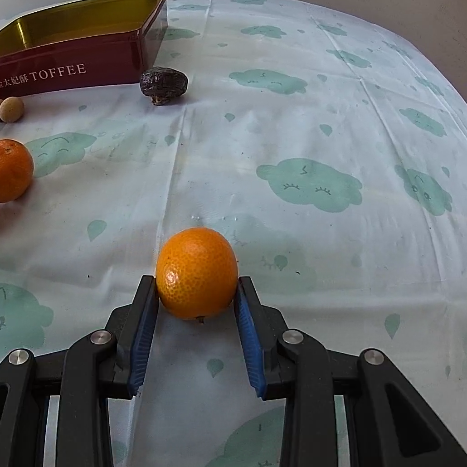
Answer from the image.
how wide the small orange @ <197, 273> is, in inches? Approximately 1.3 inches.
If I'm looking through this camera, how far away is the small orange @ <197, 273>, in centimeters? Approximately 10.5 centimeters.
